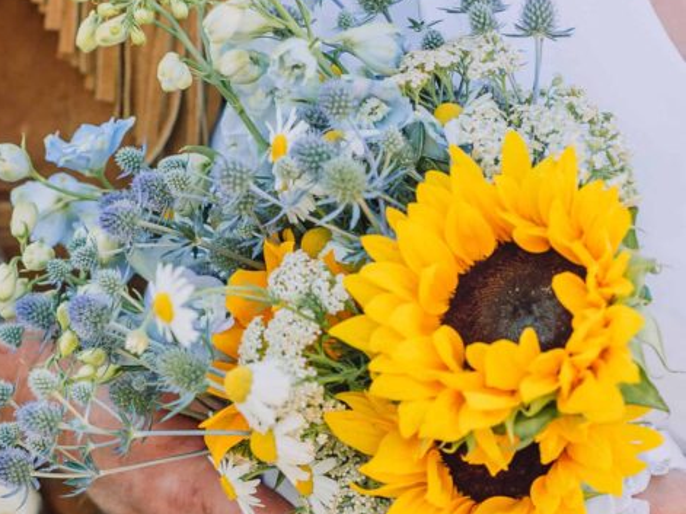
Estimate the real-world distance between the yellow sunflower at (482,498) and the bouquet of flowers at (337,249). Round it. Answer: About 5 inches apart.
